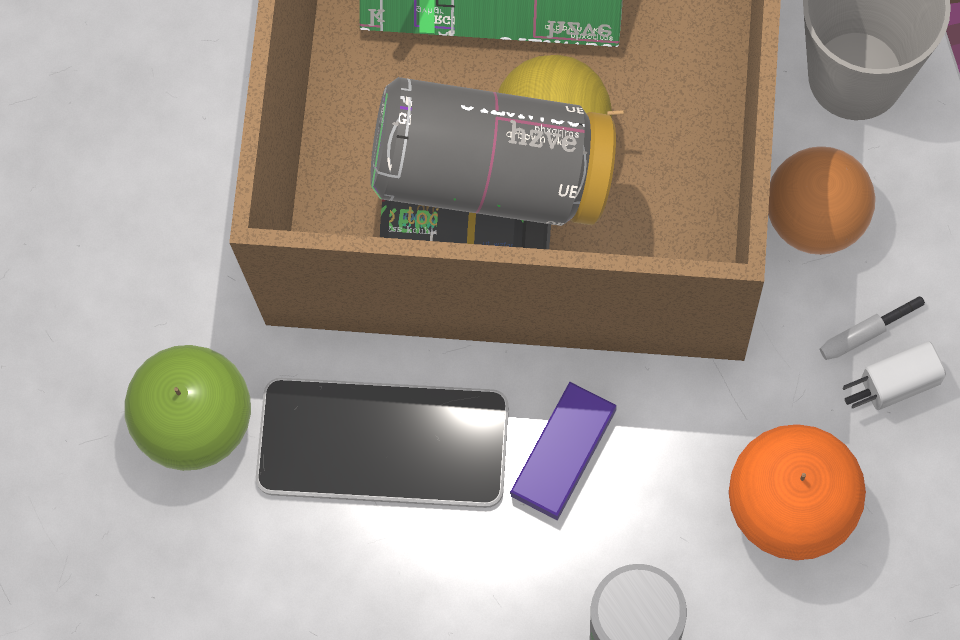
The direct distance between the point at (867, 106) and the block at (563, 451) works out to 29 centimetres.
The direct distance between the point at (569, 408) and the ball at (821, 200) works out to 20 centimetres.
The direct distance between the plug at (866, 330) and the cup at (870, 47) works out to 19 centimetres.
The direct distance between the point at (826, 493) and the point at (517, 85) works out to 31 centimetres.
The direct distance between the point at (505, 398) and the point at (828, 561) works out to 22 centimetres.
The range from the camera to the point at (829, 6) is 154 centimetres.
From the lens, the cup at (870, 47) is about 158 centimetres away.
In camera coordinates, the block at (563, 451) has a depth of 150 centimetres.
